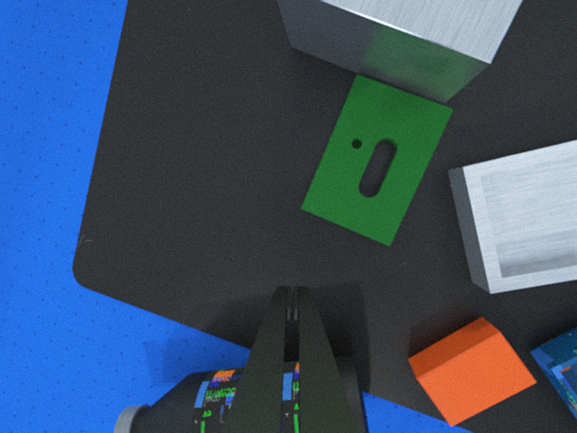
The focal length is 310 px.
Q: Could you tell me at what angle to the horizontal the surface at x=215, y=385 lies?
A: 74°
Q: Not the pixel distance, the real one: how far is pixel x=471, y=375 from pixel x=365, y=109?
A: 7.6 inches
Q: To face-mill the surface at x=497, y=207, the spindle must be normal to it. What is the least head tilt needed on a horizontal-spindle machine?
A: 90°
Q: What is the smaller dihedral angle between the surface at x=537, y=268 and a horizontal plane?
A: 88°
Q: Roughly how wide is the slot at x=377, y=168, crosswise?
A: 0.6 inches
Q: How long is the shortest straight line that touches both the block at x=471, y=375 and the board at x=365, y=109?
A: 3.2 inches
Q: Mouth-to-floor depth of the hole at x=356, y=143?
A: 0.3 inches
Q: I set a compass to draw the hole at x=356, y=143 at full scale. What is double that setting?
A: 0.3 inches
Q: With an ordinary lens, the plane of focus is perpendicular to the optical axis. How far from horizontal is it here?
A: 10°
